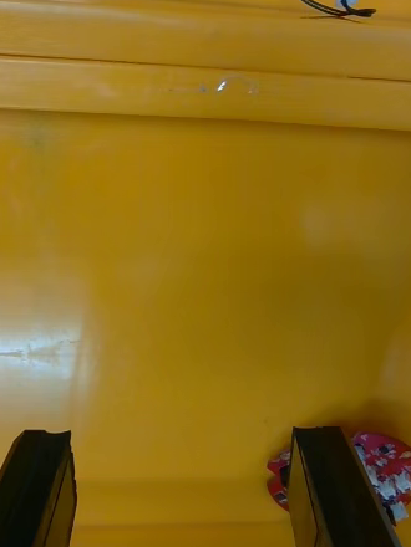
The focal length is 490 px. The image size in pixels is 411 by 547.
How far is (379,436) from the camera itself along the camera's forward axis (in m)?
0.294

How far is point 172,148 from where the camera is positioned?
8.37 inches

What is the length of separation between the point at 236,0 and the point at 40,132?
99 mm

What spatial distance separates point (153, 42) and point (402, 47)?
74 millimetres

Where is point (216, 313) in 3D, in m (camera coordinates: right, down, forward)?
(0.005, 0.020, 0.257)

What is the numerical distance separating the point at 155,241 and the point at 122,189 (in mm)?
30

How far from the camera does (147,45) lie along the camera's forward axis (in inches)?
5.21

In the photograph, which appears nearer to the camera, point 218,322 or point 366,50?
point 366,50

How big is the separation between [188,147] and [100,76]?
3.20 inches

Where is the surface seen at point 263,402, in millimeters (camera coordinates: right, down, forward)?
(32, 72, 289)

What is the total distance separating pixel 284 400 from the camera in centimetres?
29.0

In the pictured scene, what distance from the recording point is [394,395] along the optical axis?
296 millimetres

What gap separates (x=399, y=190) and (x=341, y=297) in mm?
62

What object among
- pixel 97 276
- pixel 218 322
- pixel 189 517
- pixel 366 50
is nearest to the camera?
pixel 366 50

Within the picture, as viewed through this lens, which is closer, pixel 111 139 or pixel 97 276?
pixel 111 139

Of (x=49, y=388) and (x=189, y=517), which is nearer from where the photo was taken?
(x=49, y=388)

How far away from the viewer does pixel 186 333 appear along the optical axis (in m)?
0.261

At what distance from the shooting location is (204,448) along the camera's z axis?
0.986 feet

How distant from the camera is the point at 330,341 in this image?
0.273 metres

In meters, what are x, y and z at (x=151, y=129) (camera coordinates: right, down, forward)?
(-0.024, -0.063, 0.208)

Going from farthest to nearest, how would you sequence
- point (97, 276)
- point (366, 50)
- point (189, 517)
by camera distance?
point (189, 517), point (97, 276), point (366, 50)

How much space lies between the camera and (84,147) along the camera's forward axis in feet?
0.683

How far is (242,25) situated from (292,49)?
0.053 feet
